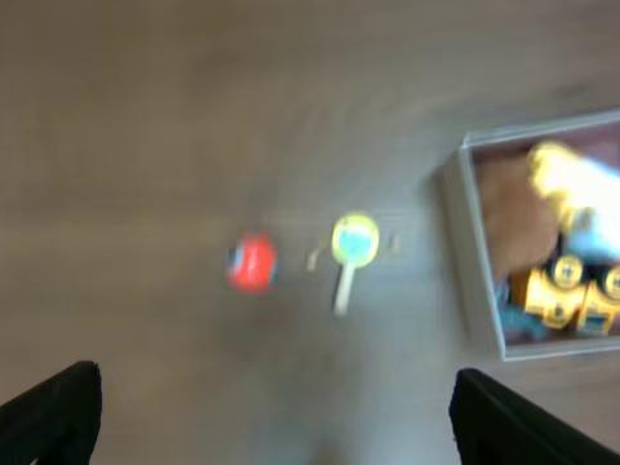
Is the camera more than 300 millimetres away from the surface at (x=559, y=269)? Return a boolean.
Answer:
true
the depth at the surface at (x=160, y=32)? Roughly is fine. Answer in a sentence.
Answer:
Looking through the camera, the surface at (x=160, y=32) is about 506 millimetres away.
depth of the surface at (x=592, y=136)
Roughly is fine. Answer in a sentence.
Answer:
The surface at (x=592, y=136) has a depth from the camera of 410 millimetres.
Please tell me the depth of the surface at (x=424, y=96) as seen from the camera. Roughly is fine. Answer in a sentence.
Answer:
In this image, the depth of the surface at (x=424, y=96) is roughly 475 millimetres.
Give me the range from the camera to the surface at (x=36, y=346). Roughly is fine. Answer in a sentence.
Answer:
The range from the camera to the surface at (x=36, y=346) is 482 millimetres.
Need to know how much deeper the surface at (x=266, y=346) is than the surface at (x=516, y=221). Roughly is fine. Answer in a sentence.
Answer:
How much farther the surface at (x=266, y=346) is than the surface at (x=516, y=221) from the camera: 84 millimetres.
